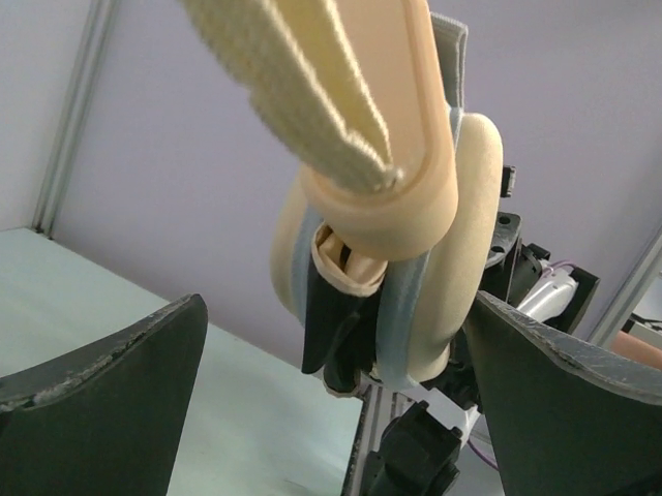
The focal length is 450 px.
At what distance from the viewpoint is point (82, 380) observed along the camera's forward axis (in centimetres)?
8.0

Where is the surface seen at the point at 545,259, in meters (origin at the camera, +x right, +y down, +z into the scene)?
(0.186, 0.010, 0.380)

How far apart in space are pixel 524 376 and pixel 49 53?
88.4cm

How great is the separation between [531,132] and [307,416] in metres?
0.56

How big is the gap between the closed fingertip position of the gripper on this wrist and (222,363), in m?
0.60

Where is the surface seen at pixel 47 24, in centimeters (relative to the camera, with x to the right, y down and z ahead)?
(-44.9, -35.5, 70.7)

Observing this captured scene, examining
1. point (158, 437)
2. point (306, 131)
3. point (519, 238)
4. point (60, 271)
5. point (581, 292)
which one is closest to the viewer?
point (306, 131)

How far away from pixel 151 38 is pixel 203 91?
0.422ft

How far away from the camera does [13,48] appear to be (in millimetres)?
674

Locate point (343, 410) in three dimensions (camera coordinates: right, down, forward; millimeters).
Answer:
(22, 265, 722)

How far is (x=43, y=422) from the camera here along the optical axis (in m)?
0.07

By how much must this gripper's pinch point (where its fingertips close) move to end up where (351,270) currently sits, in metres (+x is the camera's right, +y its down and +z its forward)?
(0.003, -0.014, -0.046)

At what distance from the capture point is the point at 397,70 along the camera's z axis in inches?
3.32

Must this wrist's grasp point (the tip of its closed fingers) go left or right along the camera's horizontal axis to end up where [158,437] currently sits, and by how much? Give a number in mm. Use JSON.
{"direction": "left", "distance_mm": 44}

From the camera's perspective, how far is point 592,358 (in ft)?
0.29

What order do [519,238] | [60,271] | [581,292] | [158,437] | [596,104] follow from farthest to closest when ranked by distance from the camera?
[60,271] → [596,104] → [581,292] → [519,238] → [158,437]

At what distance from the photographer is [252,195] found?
78.4 cm

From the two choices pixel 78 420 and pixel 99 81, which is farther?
pixel 99 81

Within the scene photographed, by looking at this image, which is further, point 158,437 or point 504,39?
point 504,39

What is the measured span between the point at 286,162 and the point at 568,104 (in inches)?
18.03

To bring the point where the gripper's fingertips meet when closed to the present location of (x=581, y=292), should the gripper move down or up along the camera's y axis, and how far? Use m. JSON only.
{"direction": "down", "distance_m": 0.033}

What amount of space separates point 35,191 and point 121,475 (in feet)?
2.98

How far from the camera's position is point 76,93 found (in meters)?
0.80

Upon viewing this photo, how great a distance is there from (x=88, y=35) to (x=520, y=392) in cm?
91.4

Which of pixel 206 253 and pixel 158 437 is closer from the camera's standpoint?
pixel 158 437

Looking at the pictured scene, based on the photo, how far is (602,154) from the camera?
68.3 centimetres

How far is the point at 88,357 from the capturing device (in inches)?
3.66
